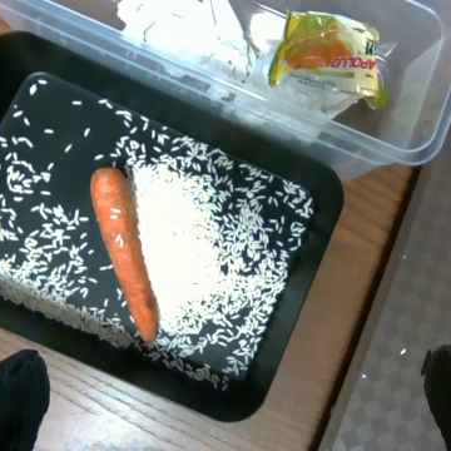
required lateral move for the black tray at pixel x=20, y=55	left
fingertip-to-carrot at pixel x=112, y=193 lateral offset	left: 8.4 centimeters
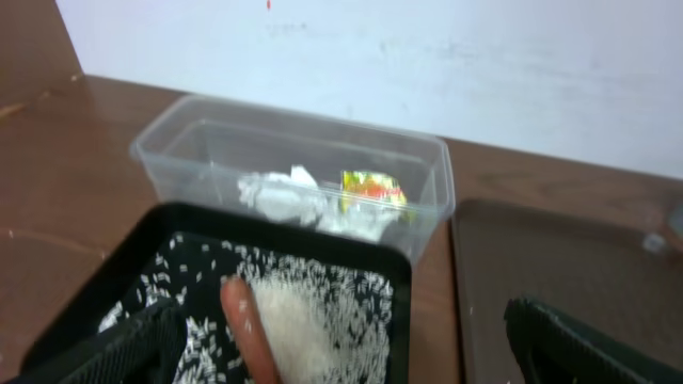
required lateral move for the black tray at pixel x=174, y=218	left
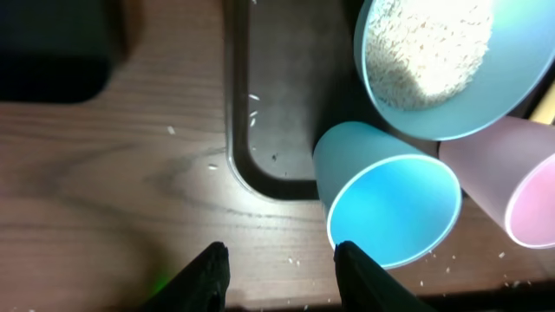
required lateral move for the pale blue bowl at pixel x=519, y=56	right
